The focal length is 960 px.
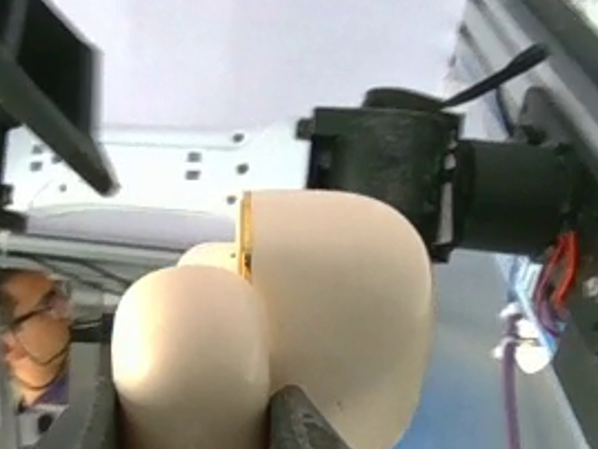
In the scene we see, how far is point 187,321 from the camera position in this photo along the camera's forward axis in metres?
0.128

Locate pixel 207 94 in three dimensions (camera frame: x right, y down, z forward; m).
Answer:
(-0.082, -0.112, 0.839)

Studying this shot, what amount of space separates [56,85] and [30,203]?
38.3 centimetres

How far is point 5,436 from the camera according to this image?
2.559 ft

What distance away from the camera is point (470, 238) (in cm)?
54.2

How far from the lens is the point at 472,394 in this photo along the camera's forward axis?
679 mm

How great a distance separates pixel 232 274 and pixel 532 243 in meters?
0.432

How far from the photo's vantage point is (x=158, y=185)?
1.759 feet

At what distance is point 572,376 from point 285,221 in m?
0.415

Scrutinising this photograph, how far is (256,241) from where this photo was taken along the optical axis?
14.1 cm

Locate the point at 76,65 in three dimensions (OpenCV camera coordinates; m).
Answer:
(-0.053, -0.037, 0.224)

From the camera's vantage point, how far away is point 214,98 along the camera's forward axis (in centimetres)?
84.2

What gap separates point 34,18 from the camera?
223mm

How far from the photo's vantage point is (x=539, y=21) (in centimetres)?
67.2

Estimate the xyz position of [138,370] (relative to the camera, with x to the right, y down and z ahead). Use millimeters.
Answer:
(-22, 20, 129)
